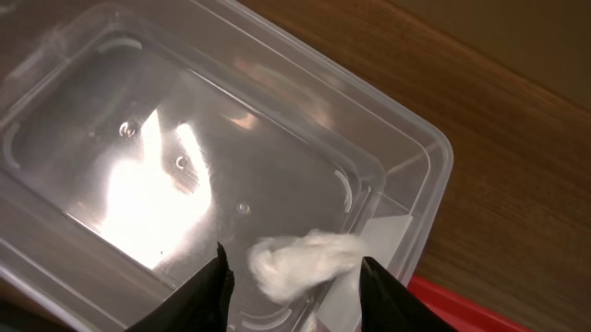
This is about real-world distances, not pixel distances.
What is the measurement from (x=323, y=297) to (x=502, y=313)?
0.161 meters

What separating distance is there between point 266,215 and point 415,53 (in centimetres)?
23.9

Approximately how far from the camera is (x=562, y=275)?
27.5cm

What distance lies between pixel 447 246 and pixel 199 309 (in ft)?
0.852

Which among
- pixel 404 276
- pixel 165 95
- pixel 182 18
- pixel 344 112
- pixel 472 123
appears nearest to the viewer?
pixel 404 276

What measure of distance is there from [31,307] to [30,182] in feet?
0.321

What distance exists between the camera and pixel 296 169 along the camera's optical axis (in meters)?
0.270

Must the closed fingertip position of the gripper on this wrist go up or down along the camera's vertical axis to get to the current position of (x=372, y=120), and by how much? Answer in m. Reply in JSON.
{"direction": "up", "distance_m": 0.065}

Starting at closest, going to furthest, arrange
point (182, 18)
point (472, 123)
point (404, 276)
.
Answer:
point (404, 276)
point (182, 18)
point (472, 123)

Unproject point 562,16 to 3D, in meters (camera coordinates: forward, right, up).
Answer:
(0.367, 0.329, 0.187)

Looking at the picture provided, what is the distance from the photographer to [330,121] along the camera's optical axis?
258mm

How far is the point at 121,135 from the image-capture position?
0.857 feet

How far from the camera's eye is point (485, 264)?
0.882 ft

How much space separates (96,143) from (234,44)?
0.481 ft

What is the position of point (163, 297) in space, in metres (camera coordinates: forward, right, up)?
(0.229, -0.102, -0.101)

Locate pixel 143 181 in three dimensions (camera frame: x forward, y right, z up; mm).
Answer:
(252, -129, -12)

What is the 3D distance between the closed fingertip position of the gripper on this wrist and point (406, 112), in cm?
13.3

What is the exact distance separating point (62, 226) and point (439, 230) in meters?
0.318

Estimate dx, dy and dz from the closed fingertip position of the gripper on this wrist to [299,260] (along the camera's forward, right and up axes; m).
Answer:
(0.128, 0.003, -0.036)

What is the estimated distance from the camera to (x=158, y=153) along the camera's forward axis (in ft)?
0.855

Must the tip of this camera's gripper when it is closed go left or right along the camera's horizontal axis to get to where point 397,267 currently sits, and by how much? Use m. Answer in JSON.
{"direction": "right", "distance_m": 0.053}

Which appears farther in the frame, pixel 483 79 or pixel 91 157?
pixel 483 79

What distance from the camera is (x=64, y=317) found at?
0.204 metres

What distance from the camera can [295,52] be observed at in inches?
7.75

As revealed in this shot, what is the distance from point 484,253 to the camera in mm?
272

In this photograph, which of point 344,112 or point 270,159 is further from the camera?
point 270,159

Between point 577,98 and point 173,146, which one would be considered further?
point 577,98
